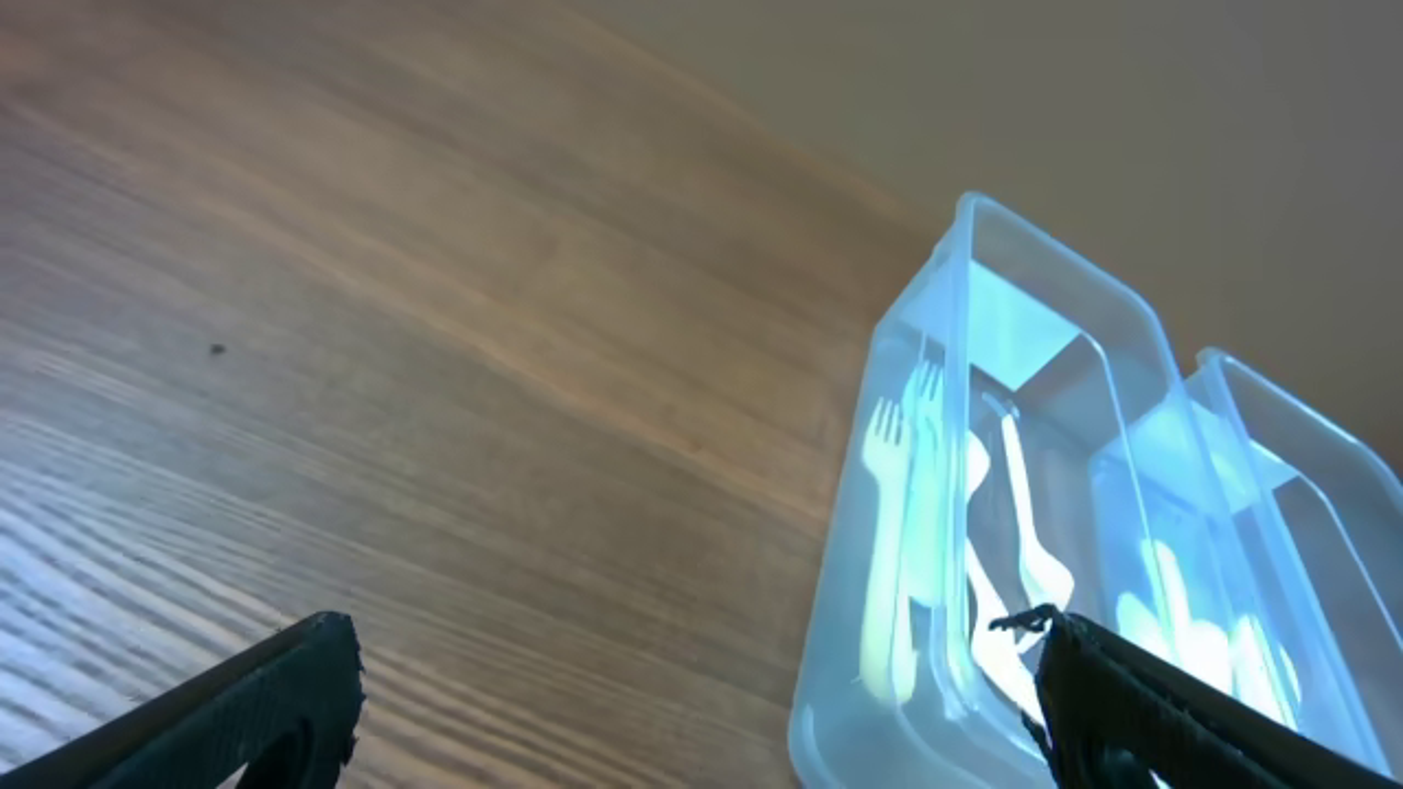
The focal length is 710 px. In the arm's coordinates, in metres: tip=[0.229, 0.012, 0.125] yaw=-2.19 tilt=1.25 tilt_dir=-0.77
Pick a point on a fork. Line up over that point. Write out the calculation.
Fork: at (893, 682)
Spot straight below the gripper: below the picture
Offset right in the picture ≈ 0.096 m
Offset up in the picture ≈ 0.038 m
Picture right, in the arm's axes = (cos(yaw), sin(yaw)) = (cos(-2.19), sin(-2.19)) = (-0.580, -0.814)
Picture up, in the arm's axes = (-sin(yaw), cos(yaw)) = (0.814, -0.580)
Move = offset right · picture right + offset up · picture up = 0.096 · (-0.580, -0.814) + 0.038 · (0.814, -0.580) = (-0.025, -0.100) m
Target = tip + move = (0.229, 0.012) + (-0.025, -0.100) = (0.204, -0.088) m
Distance to move = √((-0.025)² + (-0.100)²) = 0.103 m
Lined up before moving (within 0.02 m)? 0.103 ≥ 0.02, so no
